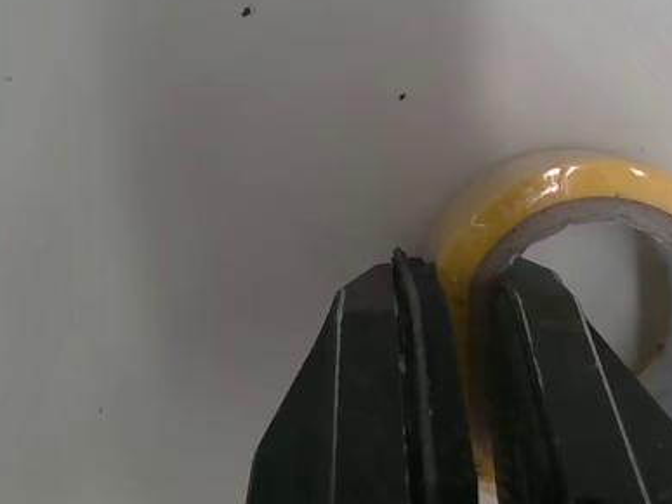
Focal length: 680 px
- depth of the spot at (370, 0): 9.6 cm
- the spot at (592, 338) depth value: 7.2 cm
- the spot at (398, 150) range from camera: 10.1 cm
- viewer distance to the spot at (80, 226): 10.6 cm
